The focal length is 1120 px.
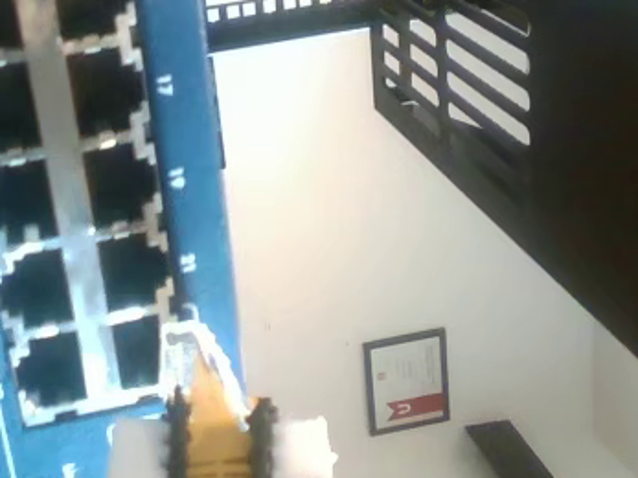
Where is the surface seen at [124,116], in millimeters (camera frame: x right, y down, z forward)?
(-27, -17, 151)

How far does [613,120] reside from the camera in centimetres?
36.3

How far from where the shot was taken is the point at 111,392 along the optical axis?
0.169 metres

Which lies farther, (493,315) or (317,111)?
(493,315)

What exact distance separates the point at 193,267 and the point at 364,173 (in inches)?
135.05

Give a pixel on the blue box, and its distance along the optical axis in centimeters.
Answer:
[43,116], 14.7 centimeters

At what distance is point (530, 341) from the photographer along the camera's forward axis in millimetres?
4195

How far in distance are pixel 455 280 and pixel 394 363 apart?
0.443 meters

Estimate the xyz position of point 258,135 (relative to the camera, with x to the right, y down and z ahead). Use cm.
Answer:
(-18.1, -31.2, 334.5)

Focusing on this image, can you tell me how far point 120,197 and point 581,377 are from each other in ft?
14.292

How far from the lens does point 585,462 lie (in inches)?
167.58

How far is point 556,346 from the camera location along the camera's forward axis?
4223mm

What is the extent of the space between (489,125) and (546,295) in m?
3.700

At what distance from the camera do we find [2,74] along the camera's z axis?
143mm

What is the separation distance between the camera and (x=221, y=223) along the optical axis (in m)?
0.162

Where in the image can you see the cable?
(214, 471)

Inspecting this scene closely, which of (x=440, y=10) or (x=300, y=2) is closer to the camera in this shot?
(x=440, y=10)

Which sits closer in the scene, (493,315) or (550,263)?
(550,263)

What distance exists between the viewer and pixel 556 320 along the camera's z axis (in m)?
4.151
